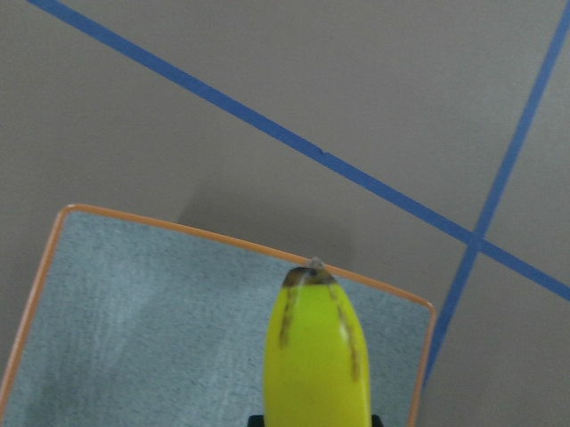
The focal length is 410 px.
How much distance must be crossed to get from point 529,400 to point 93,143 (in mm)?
370

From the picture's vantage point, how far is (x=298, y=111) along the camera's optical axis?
0.976 feet

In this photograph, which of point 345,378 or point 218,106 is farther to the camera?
point 218,106

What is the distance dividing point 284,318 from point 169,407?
0.370ft

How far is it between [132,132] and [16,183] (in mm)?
79

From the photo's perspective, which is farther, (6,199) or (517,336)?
(517,336)

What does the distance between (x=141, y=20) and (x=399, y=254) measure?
245 mm

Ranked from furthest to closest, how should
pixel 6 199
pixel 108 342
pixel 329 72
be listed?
pixel 329 72 → pixel 6 199 → pixel 108 342

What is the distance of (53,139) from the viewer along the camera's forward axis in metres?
0.268

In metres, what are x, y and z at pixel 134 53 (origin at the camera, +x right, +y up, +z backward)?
(-0.102, 0.110, -0.280)

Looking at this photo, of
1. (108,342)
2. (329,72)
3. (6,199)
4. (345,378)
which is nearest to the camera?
(345,378)

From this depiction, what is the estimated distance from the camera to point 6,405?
203 millimetres

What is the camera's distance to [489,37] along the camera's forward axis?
12.93 inches

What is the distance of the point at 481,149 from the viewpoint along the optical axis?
0.321m

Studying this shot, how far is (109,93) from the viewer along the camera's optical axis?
0.276m

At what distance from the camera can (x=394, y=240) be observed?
305 mm

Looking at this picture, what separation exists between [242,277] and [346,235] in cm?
9.8

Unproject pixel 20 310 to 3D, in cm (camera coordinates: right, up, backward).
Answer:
(-16.6, -6.0, -25.9)

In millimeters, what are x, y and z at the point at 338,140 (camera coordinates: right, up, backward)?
(39, 55, -302)

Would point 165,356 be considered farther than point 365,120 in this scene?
No

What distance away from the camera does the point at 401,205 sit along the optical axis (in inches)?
12.09

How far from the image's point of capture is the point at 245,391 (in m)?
0.232

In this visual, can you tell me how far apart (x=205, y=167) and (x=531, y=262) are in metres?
0.261
